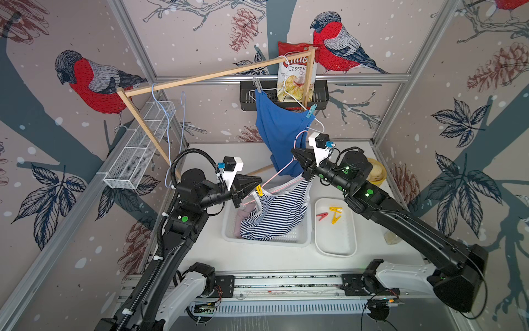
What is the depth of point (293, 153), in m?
0.630
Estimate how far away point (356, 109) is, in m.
1.152
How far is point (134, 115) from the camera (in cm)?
57.9
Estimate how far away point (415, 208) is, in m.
0.964
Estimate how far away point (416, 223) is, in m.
0.453
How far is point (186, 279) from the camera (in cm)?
60.8
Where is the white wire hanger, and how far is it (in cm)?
(283, 88), 91.4 cm
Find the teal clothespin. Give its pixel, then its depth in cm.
(311, 112), 71.7 cm
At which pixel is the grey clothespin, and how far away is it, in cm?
(256, 81), 79.6 cm
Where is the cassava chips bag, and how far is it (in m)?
(292, 75), 0.870 m
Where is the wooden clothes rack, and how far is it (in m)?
(123, 93), 0.531 m
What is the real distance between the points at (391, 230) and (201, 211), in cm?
47.6
